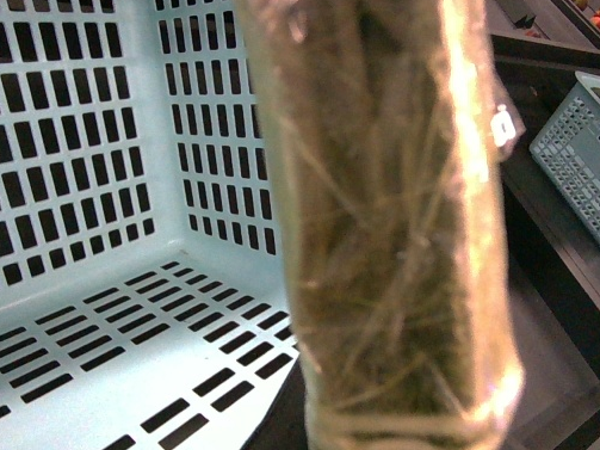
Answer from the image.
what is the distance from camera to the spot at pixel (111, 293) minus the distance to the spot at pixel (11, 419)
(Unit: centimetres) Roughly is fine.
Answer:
Depth-wise, the spot at pixel (111, 293) exceeds the spot at pixel (11, 419) by 11 cm.
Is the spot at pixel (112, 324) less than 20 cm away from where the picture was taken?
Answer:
No.
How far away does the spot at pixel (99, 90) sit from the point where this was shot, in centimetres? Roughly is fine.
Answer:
The spot at pixel (99, 90) has a depth from the camera of 30 cm.
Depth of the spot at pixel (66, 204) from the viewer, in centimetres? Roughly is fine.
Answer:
Looking through the camera, the spot at pixel (66, 204) is about 31 cm away.
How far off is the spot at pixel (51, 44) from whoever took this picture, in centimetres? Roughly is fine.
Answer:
The distance from the camera to the spot at pixel (51, 44) comes out to 28 cm.
